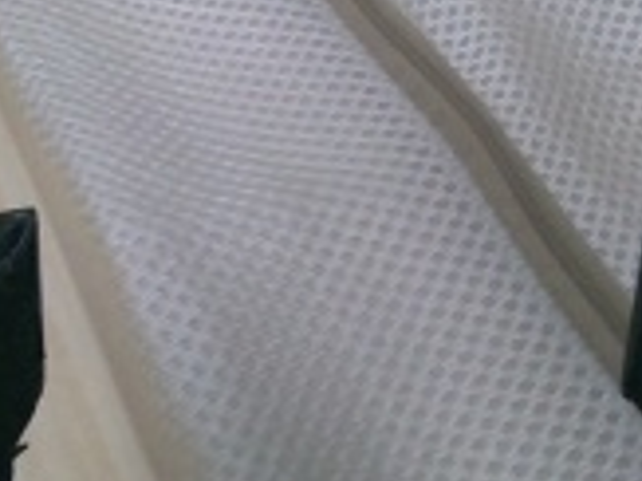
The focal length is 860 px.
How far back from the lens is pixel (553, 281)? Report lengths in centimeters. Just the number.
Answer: 17.7
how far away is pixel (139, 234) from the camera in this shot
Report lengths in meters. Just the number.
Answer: 0.179
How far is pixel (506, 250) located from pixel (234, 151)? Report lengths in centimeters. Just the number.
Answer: 6.1
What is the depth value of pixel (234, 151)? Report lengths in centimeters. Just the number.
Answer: 18.6
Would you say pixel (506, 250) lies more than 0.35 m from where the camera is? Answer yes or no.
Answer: no
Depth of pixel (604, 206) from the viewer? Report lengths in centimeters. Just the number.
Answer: 18.5
